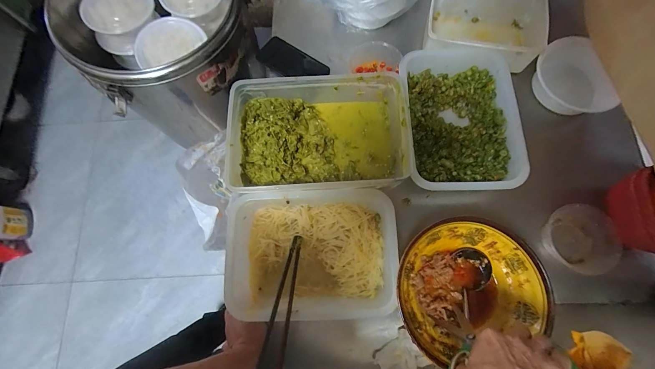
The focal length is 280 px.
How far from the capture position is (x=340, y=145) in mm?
571

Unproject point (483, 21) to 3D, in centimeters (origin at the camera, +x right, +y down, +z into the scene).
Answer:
(36.4, -38.0, 64.6)

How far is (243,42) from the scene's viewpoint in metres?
0.70

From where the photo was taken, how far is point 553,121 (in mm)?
606

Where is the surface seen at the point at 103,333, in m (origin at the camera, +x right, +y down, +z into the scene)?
(-0.994, 0.661, 1.226)

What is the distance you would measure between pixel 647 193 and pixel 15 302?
218.5 cm

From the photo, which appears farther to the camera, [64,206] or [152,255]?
[64,206]

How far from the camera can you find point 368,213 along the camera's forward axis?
511 millimetres

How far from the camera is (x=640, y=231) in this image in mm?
452

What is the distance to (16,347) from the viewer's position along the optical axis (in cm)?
120.8

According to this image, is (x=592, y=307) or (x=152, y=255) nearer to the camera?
(x=592, y=307)

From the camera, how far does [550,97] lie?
1.951 ft

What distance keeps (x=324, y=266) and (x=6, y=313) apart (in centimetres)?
169.2

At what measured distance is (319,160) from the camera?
0.56 metres

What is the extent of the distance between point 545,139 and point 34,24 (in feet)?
8.57

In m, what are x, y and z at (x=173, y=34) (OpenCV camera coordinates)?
(-0.377, -0.368, 0.676)

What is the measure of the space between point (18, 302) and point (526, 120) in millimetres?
2103

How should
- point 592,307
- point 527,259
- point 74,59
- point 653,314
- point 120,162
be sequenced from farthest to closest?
point 120,162 > point 74,59 > point 592,307 > point 653,314 > point 527,259

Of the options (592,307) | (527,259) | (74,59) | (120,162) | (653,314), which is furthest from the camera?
(120,162)

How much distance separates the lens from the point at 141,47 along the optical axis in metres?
0.72

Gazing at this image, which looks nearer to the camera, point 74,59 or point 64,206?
point 74,59

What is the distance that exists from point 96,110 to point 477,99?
184.7 cm

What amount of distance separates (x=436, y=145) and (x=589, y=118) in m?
0.34
